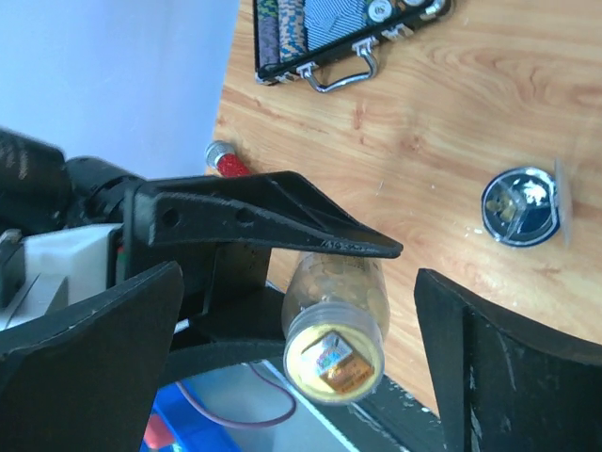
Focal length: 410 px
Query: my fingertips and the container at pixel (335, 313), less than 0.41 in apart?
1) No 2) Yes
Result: 1
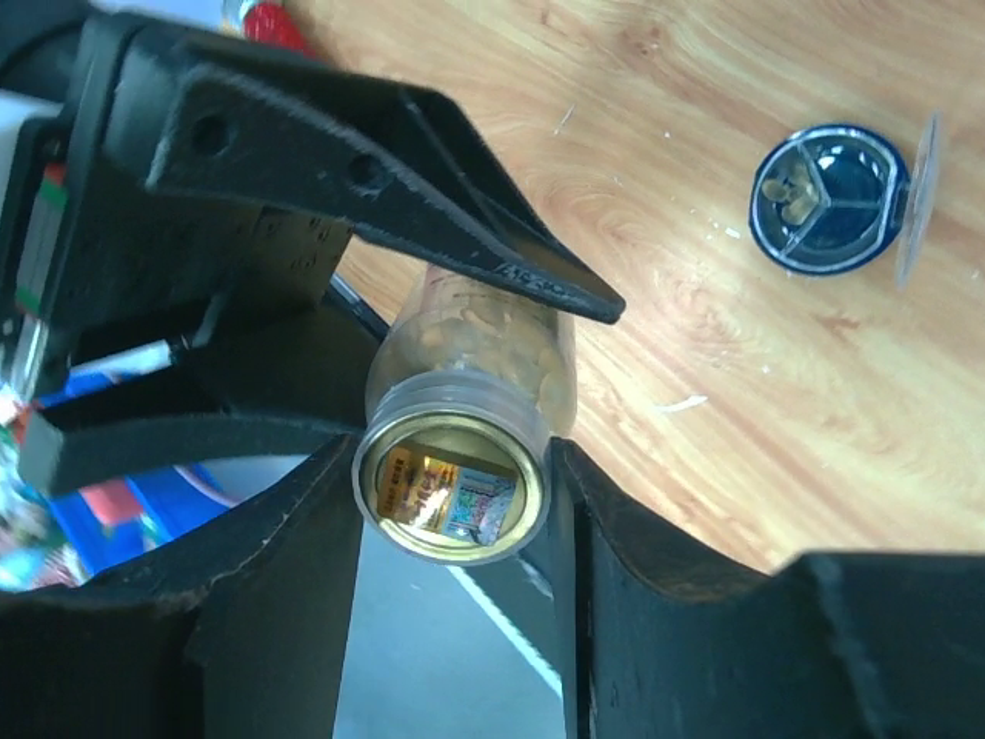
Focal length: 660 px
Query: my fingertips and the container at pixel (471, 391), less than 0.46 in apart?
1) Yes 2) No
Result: 2
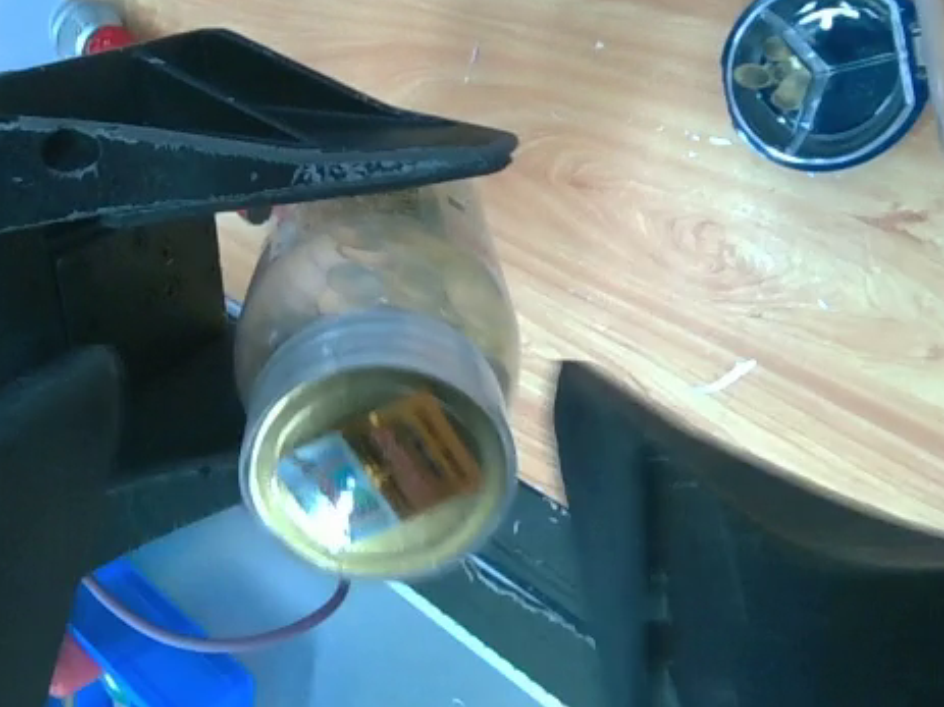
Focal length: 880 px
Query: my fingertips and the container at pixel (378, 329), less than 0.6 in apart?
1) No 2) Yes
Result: 1
